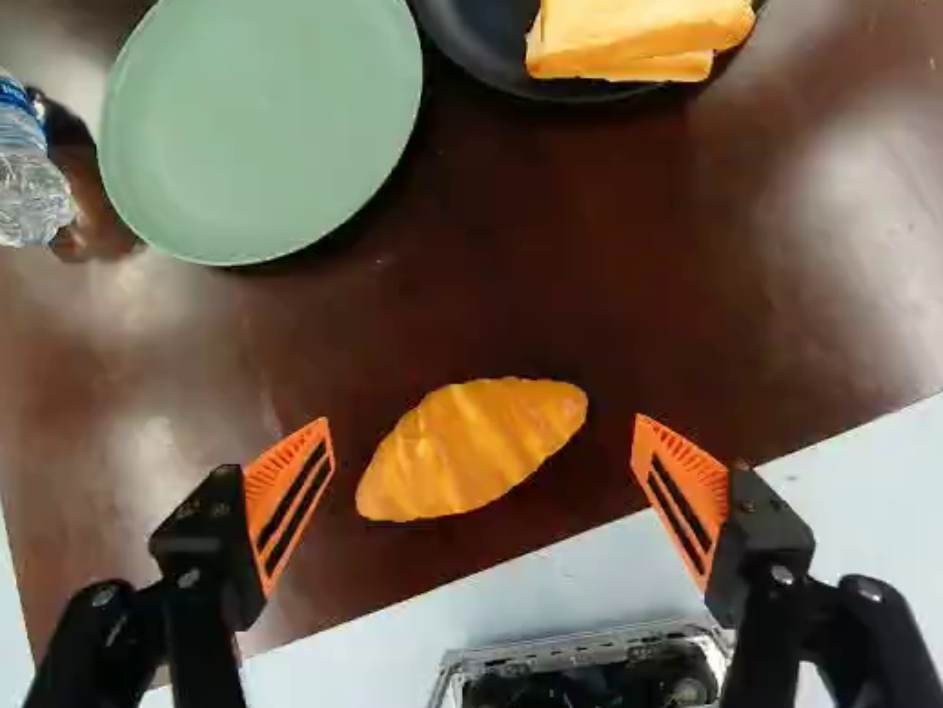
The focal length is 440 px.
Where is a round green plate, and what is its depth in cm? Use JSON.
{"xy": [264, 97], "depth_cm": 32.4}
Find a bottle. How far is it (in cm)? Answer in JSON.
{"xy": [17, 197], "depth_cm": 29.9}
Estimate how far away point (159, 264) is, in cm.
32.2
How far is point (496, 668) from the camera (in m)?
0.868
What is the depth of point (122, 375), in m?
0.311
